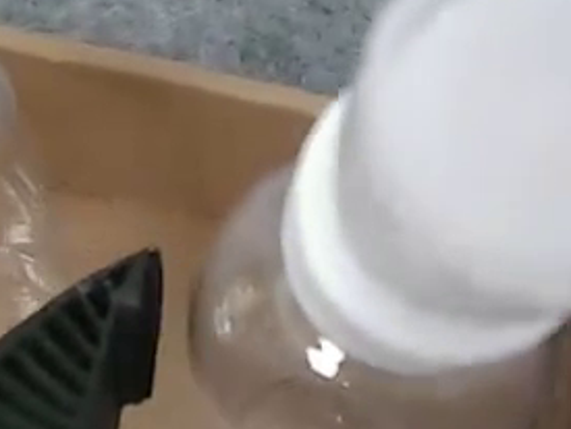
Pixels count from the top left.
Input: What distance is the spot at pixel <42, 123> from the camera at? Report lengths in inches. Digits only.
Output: 7.4
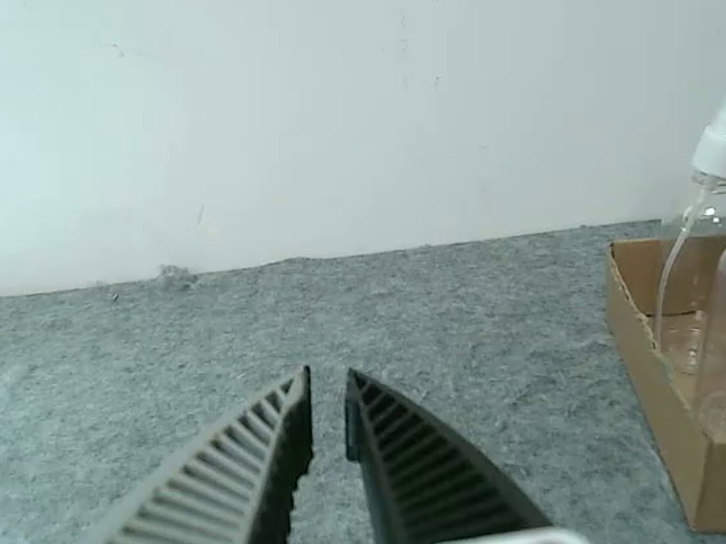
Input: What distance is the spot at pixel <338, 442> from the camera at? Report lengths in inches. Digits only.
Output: 12.1
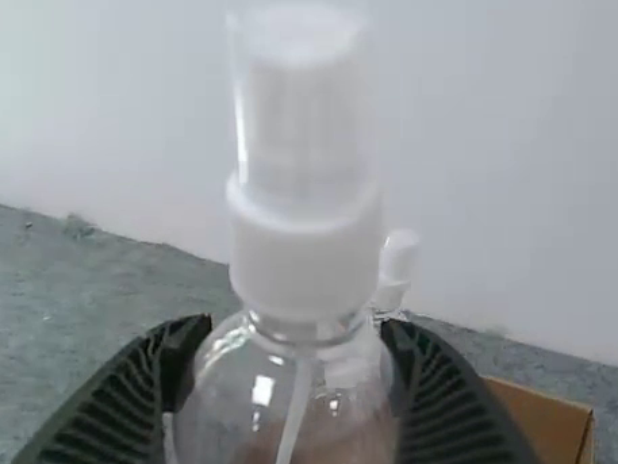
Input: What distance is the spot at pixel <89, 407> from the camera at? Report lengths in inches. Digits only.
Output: 3.7
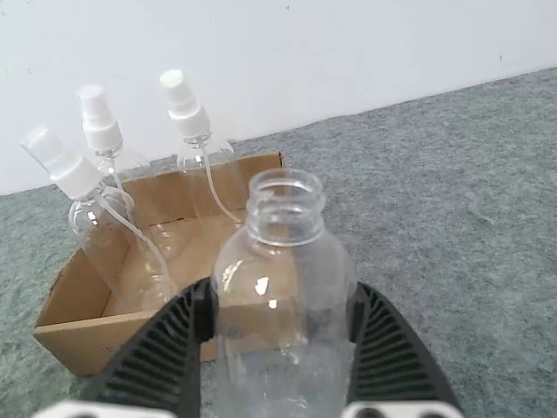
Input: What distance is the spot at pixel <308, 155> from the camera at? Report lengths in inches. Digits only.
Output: 16.9
